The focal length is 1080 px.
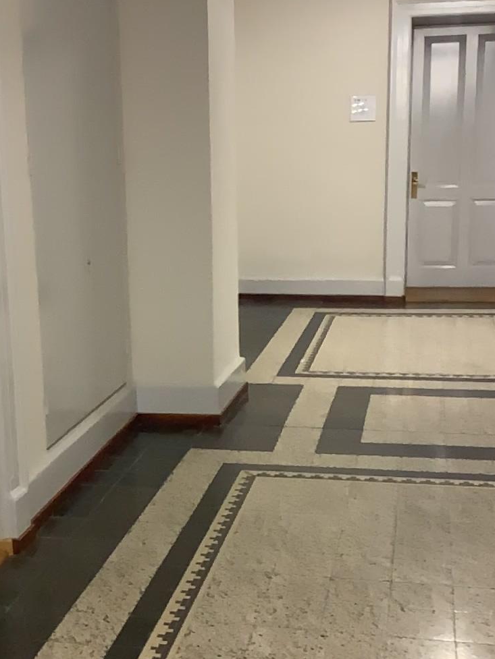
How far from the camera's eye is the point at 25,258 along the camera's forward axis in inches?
153

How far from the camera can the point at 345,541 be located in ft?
12.9

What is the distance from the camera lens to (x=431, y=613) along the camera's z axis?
334 centimetres

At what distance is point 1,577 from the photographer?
142 inches

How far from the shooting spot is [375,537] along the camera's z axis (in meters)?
3.98

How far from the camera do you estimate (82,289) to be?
4.81 metres

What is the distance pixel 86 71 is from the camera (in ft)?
15.8

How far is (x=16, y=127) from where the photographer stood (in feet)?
12.3

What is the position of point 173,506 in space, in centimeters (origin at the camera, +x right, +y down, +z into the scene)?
(-30, 71, 429)

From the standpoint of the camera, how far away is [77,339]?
187 inches
